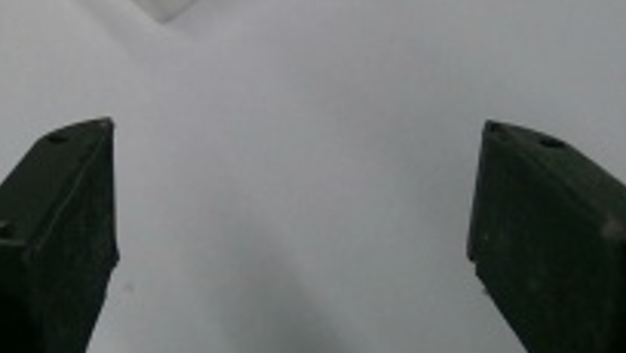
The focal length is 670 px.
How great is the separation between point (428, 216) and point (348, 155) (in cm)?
2.5

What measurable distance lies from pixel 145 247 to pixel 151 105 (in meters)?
0.04

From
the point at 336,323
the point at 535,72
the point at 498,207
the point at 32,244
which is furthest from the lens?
the point at 535,72

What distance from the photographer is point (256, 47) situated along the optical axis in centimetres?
18.8

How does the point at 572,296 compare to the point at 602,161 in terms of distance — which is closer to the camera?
the point at 572,296

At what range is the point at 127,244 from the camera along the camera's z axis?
165mm

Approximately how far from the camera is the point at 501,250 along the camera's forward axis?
97 mm

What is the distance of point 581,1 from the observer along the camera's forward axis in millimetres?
186

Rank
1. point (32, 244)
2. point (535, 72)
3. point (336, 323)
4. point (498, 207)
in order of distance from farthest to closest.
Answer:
point (535, 72), point (336, 323), point (498, 207), point (32, 244)

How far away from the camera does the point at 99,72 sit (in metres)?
0.19

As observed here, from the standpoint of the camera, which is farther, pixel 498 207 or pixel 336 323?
pixel 336 323

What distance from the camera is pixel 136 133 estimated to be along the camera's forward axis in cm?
17.8

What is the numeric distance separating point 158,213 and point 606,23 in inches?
5.01

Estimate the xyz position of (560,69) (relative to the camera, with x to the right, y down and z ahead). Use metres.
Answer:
(0.063, -0.028, 0.178)

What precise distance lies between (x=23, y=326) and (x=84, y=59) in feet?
0.46

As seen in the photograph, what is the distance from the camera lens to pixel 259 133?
17.6 cm

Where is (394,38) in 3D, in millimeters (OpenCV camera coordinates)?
(22, -38, 185)

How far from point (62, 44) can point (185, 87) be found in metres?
0.04

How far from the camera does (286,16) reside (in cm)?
19.1

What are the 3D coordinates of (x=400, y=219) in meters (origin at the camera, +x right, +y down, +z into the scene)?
(0.020, 0.010, 0.163)

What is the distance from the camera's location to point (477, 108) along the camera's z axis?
17.4 centimetres

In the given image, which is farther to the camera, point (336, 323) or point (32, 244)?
point (336, 323)

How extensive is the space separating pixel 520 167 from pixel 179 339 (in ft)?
0.31
